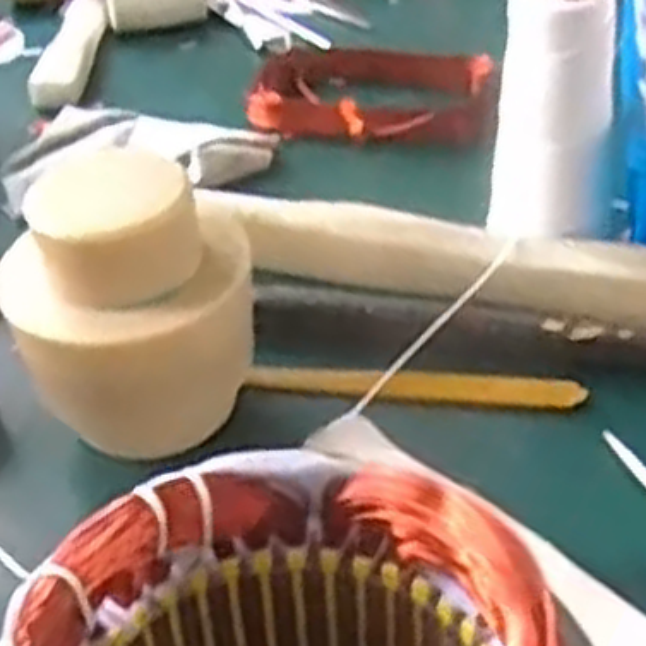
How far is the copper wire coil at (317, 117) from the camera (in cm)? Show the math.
Edge pixels: (248, 90), (495, 103)
Physical size ~ 17.4 cm
Size in pixels = sqrt((495 - 248)**2 + (103 - 90)**2) = 247 px
Focal length ~ 1240 px
Depth = focal length * physical size / size in pixels = 1240 * 17.4 / 247 = 87.4 cm
